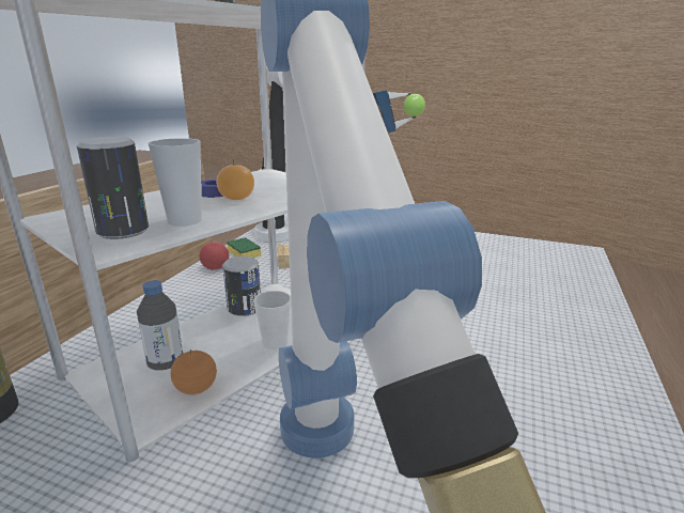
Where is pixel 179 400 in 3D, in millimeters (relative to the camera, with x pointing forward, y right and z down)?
(712, -258, 228)

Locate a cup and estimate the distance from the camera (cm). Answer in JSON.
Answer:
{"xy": [179, 179], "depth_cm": 60.4}

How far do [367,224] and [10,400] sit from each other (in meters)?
0.709

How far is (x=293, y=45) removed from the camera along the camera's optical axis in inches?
15.82

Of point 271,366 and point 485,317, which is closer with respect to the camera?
point 271,366

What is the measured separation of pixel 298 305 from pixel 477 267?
1.028 ft

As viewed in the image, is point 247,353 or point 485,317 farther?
point 485,317

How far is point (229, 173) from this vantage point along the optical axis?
724 mm

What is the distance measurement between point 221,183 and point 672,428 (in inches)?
31.06

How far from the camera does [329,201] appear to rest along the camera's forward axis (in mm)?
313

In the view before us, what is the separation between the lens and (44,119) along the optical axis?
433mm

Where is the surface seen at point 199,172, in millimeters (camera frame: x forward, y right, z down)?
(626, -199, -117)

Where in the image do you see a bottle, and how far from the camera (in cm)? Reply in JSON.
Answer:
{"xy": [158, 327], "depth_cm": 74.9}

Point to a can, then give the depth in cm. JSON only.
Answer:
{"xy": [241, 284], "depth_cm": 91.5}

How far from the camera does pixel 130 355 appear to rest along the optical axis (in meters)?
0.820

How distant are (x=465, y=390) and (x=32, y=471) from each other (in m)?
0.629

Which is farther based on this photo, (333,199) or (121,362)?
(121,362)

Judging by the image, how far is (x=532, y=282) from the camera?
1.122 m

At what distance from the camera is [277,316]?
0.806 m

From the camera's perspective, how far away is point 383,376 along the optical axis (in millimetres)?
262
